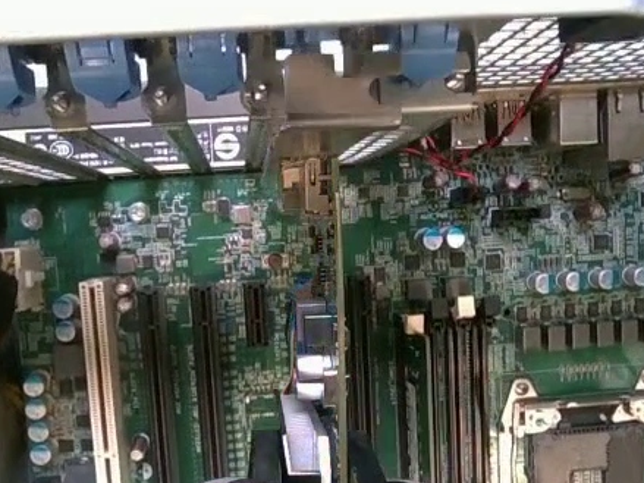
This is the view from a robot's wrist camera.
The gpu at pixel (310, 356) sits 14.9 centimetres from the camera.
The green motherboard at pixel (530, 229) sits 24.4 centimetres from the camera.
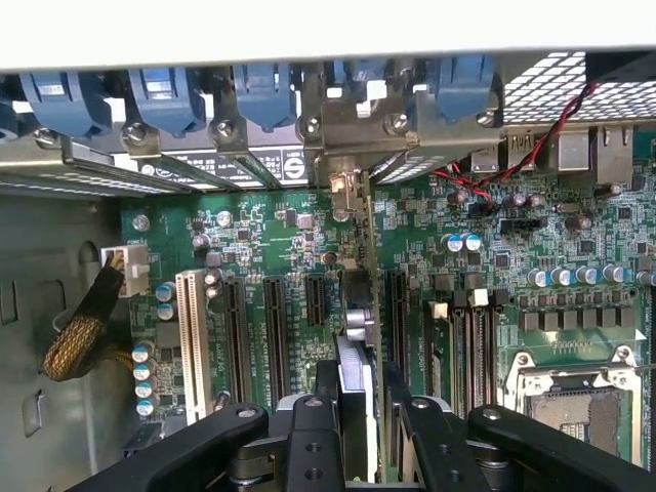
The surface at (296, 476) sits 7.4 centimetres from the camera.
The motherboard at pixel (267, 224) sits 20.4 centimetres from the camera.
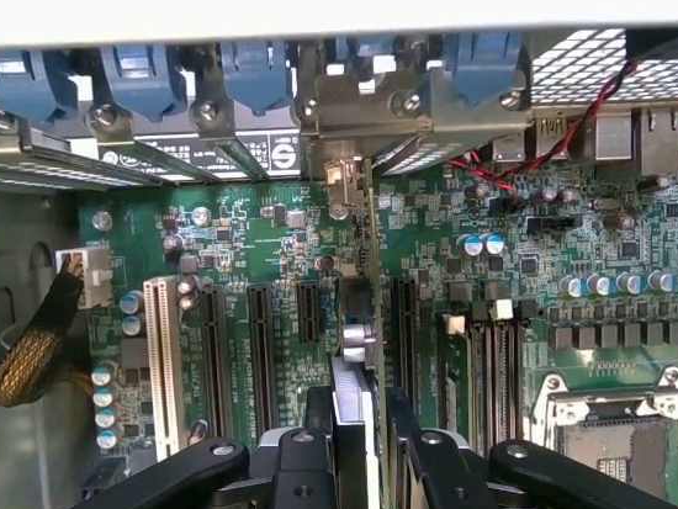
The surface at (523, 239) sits 21.5 centimetres from the camera.
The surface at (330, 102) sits 9.7 centimetres from the camera.
